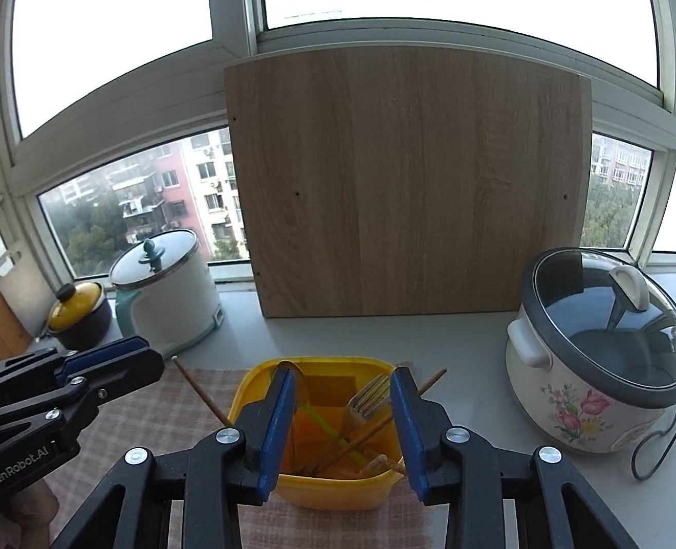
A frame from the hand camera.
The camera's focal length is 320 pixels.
Q1. how far is the spot at pixel (x=489, y=149) from the metal fork near (x=367, y=397) in real life
A rough figure will do. Don't use digits.
A1. thirty-six centimetres

Q2. Need depth of the yellow-lidded pot near (x=77, y=312) from the camera. A rough figure will do. Don't use digits.
A2. forty-six centimetres

Q3. For this photo, is the wooden board near (x=405, y=184) or the rice cooker near (x=600, y=354) closer to the camera?
A3. the rice cooker

Q4. How much deeper does the checked cloth near (x=328, y=548) sit in the image than the yellow utensil holder near (x=328, y=487)? A rough figure will do. Don't use digits.
A4. five centimetres

Q5. what is distance of the metal fork near (x=367, y=397) to the camera
A rough figure will do. Don't use digits.
A5. twenty-five centimetres

